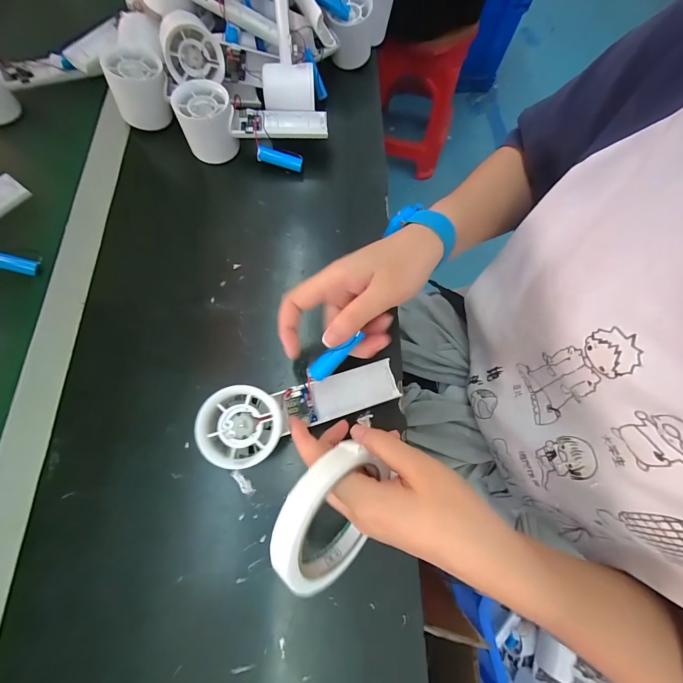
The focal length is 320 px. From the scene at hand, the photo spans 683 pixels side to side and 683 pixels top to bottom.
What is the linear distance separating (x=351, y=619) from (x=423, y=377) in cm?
28.8

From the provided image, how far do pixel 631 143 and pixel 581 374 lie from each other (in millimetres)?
145

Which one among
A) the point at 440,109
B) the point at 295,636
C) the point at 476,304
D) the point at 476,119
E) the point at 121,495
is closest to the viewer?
the point at 295,636

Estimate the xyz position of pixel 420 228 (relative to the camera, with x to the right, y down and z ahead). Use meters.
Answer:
(0.060, -0.086, 0.242)

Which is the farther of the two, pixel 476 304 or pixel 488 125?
pixel 488 125

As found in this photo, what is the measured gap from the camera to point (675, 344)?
6.67 inches

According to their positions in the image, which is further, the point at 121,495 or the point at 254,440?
the point at 121,495

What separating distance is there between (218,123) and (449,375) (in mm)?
396

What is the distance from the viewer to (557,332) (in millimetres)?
239

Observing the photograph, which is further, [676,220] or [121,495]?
[121,495]

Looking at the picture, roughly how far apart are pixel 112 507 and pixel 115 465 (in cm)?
3.2

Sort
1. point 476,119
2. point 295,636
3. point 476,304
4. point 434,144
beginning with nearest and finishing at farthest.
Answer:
point 295,636
point 476,304
point 434,144
point 476,119

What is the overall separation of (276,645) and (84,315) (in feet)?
1.056

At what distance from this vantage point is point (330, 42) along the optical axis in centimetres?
33.9

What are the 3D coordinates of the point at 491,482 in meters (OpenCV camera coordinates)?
(0.176, 0.164, 0.373)

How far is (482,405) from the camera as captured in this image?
333 millimetres

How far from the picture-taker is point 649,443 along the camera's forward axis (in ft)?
0.627

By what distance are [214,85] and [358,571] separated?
0.483 meters

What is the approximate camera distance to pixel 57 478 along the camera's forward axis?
0.837 ft

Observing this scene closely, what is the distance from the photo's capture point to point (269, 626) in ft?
0.776

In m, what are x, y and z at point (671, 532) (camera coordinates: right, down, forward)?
(0.186, 0.108, 0.181)

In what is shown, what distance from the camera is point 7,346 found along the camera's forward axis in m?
0.480

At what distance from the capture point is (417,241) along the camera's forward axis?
0.768ft
